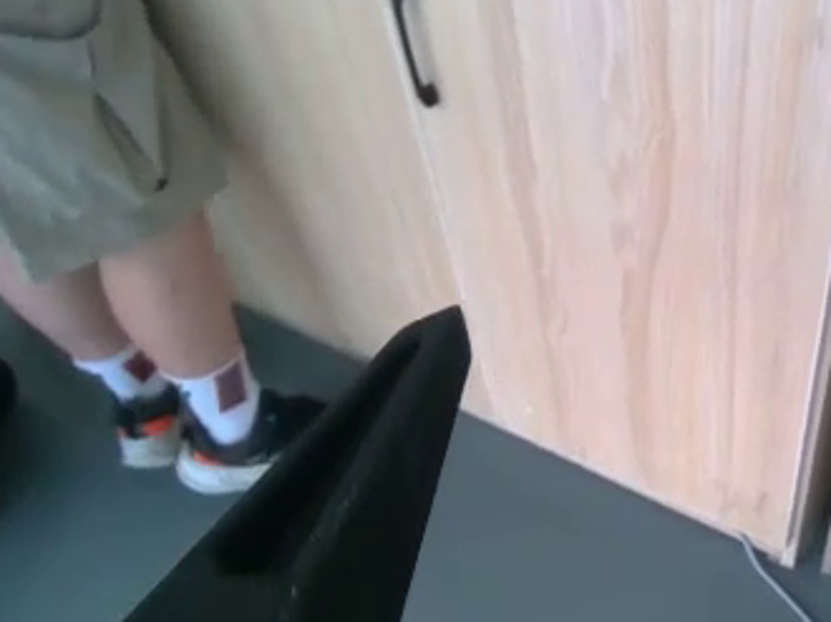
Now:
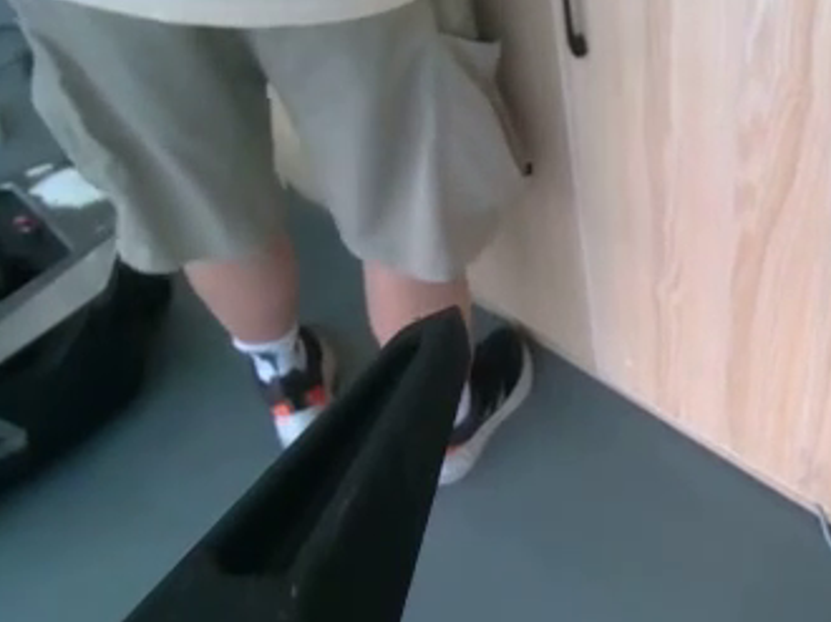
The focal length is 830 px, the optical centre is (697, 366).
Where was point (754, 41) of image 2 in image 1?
[608, 79]
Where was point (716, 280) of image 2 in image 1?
[605, 321]
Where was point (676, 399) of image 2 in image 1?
[582, 442]
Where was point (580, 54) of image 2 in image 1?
[432, 103]
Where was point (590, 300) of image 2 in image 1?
[480, 352]
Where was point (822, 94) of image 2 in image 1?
[685, 128]
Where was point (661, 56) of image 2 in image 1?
[515, 101]
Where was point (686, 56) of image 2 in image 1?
[541, 99]
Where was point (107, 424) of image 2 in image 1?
out of view
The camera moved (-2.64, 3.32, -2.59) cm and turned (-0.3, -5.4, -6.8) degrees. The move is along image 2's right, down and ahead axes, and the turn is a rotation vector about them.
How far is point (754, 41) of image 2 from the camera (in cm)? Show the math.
In image 1: (608, 79)
Lens distortion: small
Corrected for the turn = (608, 79) rotated by (0.3, 5.4, 6.8) degrees = (721, 71)
Shift in x = 721 - 754 = -33 px
Pixels from centre = 721 - 697 = 24 px
Depth = (focal length * move right - pixels from centre * move ahead) / shift = (830 * (-2.64) - 24 * (-2.59)) / (-33) = (-2191.2 - (-62.16)) / (-33) = -2129.04 / (-33) = 64.5 cm
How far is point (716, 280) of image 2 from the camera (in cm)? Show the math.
In image 1: (605, 321)
Lens distortion: small
Corrected for the turn = (605, 321) rotated by (0.3, 5.4, 6.8) degrees = (690, 311)
Shift in y = 311 - 280 = 31 px
Pixels from centre = 311 - 366 = -55 px
Depth = (focal length * move down - pixels from centre * move ahead) / shift = (830 * 3.32 - (-55) * (-2.59)) / 31 = (2755.6 - 142.45) / 31 = 2613.15 / 31 = 84.3 cm
